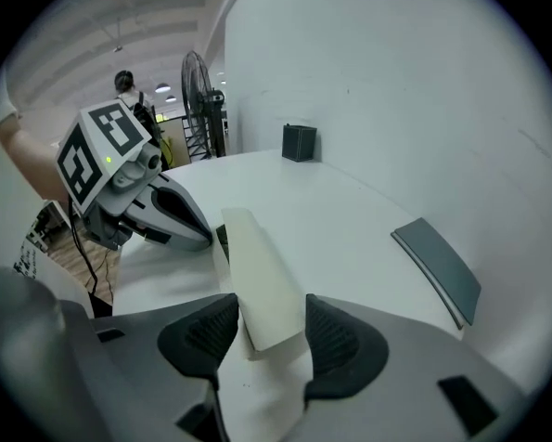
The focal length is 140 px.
> Locate a fan with one point.
column 194, row 103
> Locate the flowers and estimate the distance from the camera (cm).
I can't tell, because I don't see any flowers.
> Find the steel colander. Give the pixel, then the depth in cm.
I don't see a steel colander.
